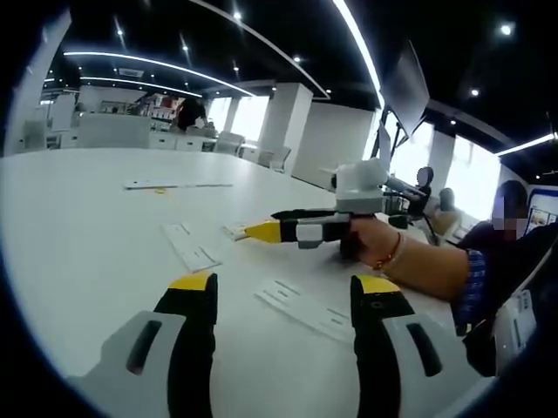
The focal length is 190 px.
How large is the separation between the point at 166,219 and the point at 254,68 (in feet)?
15.466

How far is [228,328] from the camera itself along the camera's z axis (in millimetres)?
123

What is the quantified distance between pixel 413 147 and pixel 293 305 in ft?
13.965

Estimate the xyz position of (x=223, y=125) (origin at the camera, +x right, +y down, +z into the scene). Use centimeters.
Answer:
(-209.1, -275.3, 570.7)

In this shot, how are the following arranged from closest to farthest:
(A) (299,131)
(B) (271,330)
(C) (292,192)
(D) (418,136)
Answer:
(B) (271,330)
(C) (292,192)
(D) (418,136)
(A) (299,131)

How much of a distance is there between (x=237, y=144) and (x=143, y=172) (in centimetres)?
239.3

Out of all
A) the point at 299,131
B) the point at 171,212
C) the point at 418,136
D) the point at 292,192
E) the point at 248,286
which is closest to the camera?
the point at 248,286

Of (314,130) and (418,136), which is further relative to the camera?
(314,130)

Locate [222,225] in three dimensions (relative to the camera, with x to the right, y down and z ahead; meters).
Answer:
(-0.108, 0.034, 0.311)

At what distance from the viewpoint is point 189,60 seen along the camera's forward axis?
3193 mm

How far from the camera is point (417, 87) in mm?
667

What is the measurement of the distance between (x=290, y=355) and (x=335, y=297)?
0.104 metres

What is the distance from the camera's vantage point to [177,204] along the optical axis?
13.23 inches

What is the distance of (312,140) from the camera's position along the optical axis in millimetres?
4612

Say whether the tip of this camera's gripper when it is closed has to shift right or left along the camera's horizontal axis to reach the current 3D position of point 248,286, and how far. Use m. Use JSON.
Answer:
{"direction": "left", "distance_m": 0.037}

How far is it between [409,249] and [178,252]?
31.8 centimetres

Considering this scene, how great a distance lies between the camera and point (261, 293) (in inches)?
7.06

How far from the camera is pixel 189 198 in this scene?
1.275ft

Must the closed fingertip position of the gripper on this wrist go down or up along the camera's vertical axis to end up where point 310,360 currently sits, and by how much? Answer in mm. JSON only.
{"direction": "down", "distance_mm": 75}

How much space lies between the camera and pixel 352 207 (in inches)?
9.51

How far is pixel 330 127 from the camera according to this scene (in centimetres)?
433.1

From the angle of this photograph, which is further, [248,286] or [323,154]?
[323,154]

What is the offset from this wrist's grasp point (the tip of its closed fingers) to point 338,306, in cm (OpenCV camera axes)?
(6.5, 6.5, 5.7)

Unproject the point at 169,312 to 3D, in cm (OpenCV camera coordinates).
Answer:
(-5.2, 4.9, 6.2)

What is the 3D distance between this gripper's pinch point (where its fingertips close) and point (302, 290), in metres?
0.093

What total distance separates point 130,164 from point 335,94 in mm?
4615

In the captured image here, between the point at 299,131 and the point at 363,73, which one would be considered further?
the point at 299,131
